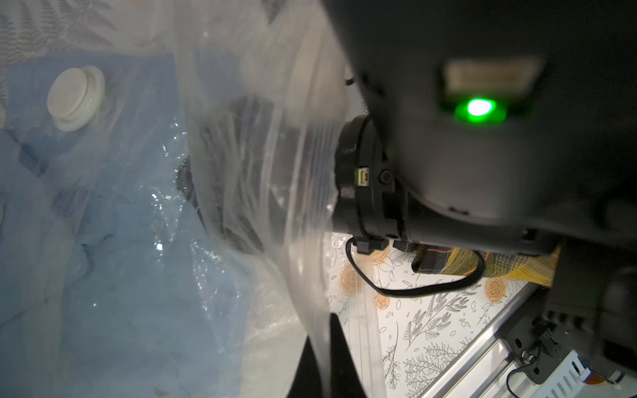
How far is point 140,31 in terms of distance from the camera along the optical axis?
0.232 metres

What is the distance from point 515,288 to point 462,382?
0.404ft

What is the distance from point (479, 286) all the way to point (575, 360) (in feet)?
0.497

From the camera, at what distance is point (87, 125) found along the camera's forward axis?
211mm

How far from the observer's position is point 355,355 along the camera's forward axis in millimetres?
239

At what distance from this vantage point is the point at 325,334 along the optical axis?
3.15 inches

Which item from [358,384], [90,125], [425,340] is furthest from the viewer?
[425,340]

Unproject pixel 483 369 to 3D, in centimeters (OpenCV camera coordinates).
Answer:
(18.9, 18.8, 25.9)

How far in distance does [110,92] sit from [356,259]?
297 mm

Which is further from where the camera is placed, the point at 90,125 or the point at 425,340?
the point at 425,340

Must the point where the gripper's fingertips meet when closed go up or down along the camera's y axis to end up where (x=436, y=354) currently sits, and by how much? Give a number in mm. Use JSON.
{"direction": "down", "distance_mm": 117}

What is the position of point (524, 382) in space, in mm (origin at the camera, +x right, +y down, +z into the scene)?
(242, 206, 264)

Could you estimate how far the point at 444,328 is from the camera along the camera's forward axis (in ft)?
0.842

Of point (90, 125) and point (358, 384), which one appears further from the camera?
point (90, 125)

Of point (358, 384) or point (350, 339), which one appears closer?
point (358, 384)

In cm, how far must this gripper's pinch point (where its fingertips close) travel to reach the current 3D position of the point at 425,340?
22.1

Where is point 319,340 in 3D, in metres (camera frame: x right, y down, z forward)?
(0.000, 0.046, 0.077)

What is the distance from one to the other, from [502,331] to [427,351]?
0.099 meters

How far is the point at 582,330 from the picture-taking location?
0.079 metres

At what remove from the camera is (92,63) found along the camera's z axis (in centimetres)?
22.2

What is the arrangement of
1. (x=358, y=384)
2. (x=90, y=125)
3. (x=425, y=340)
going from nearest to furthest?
1. (x=358, y=384)
2. (x=90, y=125)
3. (x=425, y=340)

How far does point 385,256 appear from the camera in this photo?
0.829ft

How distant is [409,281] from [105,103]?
0.360 metres

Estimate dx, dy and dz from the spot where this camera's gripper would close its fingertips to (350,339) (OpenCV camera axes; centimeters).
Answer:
(3.2, 9.3, 14.5)

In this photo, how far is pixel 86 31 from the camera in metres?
0.225

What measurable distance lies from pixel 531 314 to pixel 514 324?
25mm

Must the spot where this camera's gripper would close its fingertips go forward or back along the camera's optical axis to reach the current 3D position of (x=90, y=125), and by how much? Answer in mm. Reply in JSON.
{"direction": "forward", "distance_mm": 116}
